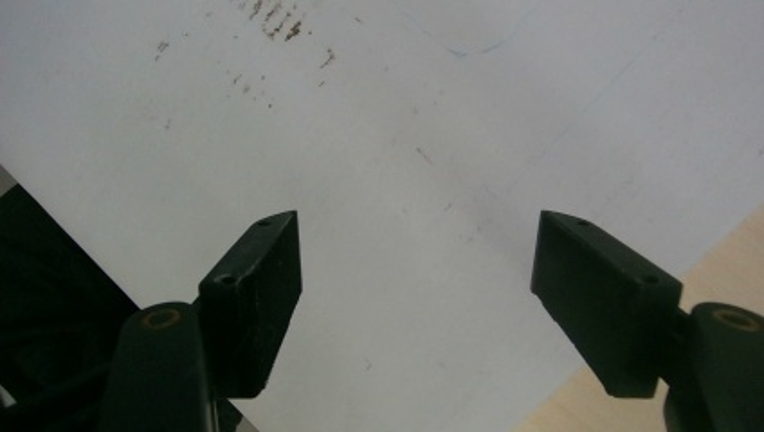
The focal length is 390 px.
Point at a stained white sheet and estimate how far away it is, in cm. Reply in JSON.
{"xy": [433, 116], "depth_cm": 27.3}
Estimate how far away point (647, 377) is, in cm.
7.0
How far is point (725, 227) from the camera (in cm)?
25.5
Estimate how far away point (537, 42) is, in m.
0.263
